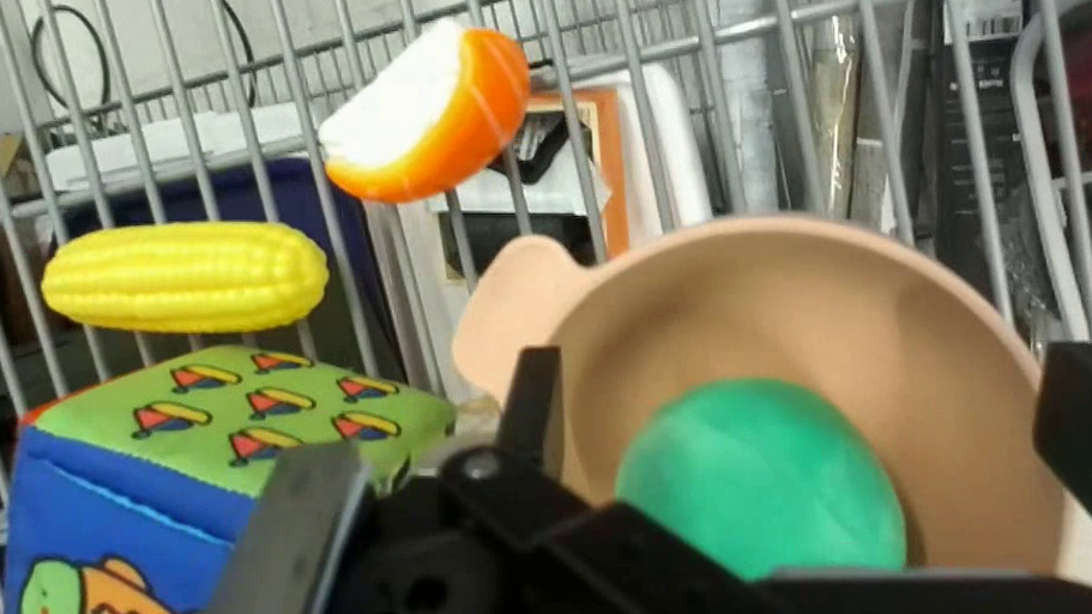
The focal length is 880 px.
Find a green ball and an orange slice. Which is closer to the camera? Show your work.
Green ball: pixel (752, 473), depth: about 17.8 cm
Orange slice: pixel (427, 125), depth: about 21.3 cm
Comparison: 17.8 < 21.3
Answer: green ball
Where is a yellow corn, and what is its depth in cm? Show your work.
Pixel: (182, 277)
Edge pixels: (185, 223), (185, 332)
Apparent size = 332 - 223 = 109 px
Real size: about 3.1 cm
Distance = focal length * real size / apparent size = 880 * 3.1 / 109 = 25.0 cm
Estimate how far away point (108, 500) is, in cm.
19.0
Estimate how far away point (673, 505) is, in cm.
17.9
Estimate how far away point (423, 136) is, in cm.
21.4
